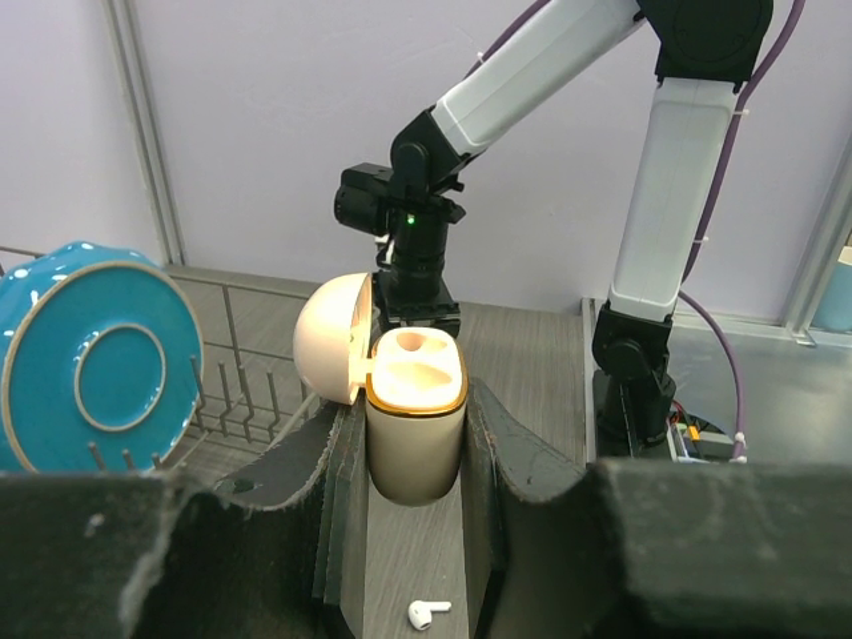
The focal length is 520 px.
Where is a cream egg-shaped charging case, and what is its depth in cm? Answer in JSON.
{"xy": [413, 376], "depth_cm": 11.9}
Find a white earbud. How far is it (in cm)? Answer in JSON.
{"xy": [421, 611], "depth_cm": 36.4}
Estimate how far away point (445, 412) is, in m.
0.108
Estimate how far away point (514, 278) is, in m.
0.824
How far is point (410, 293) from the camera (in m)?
0.559
